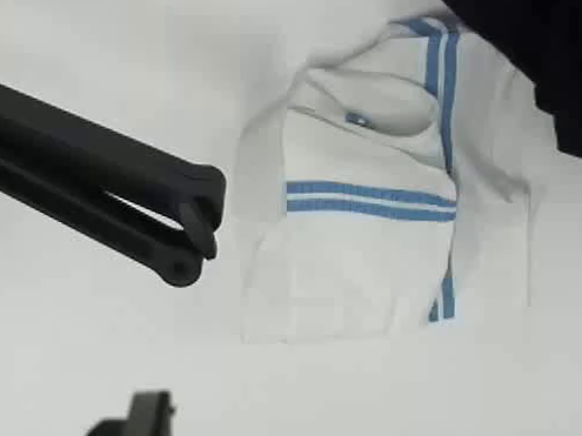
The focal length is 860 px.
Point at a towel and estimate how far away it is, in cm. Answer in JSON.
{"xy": [399, 198], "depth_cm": 66.2}
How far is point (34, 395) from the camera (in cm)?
83.6
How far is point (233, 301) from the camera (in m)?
0.768
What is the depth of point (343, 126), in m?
0.635
